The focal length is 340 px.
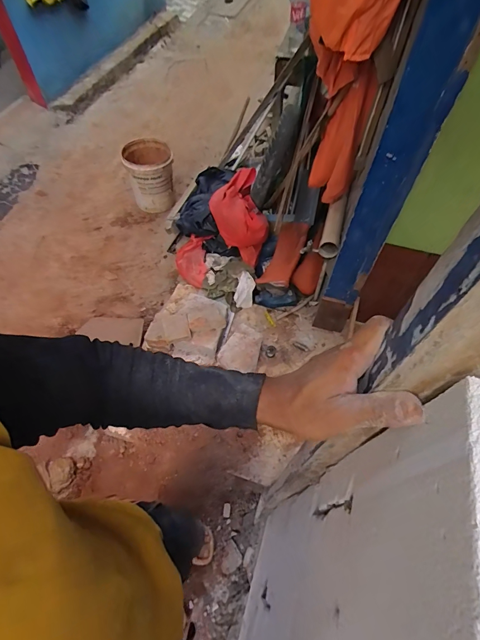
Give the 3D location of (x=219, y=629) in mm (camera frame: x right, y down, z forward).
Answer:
(-65, 992, 1098)

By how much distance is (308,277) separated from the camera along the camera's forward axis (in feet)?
5.51

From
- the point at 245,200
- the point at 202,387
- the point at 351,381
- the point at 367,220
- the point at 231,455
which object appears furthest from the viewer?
the point at 245,200

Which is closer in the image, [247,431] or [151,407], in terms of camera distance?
[151,407]

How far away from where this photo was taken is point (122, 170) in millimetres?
2201

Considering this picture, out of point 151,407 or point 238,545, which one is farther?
point 238,545

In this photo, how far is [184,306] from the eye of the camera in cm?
165.1

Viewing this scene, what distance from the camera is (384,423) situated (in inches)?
9.97

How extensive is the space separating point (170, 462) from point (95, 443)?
0.42 metres

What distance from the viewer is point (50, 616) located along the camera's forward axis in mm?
178

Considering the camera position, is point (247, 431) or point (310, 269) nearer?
point (247, 431)

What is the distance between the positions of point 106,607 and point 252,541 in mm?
1148

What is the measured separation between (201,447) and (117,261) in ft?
4.14

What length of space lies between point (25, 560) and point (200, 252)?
167.2 cm

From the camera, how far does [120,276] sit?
6.518ft

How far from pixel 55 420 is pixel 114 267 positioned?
1804mm

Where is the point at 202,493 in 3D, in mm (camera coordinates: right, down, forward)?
(-142, 654, 1289)

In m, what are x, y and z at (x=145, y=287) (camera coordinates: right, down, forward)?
(-0.538, -0.187, 1.961)

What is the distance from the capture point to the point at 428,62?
77.8 centimetres

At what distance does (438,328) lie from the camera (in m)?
0.19

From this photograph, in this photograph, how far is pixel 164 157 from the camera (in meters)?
2.25

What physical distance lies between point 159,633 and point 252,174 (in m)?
1.66

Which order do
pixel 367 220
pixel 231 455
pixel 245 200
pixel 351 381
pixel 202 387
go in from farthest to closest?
pixel 245 200 → pixel 231 455 → pixel 367 220 → pixel 202 387 → pixel 351 381
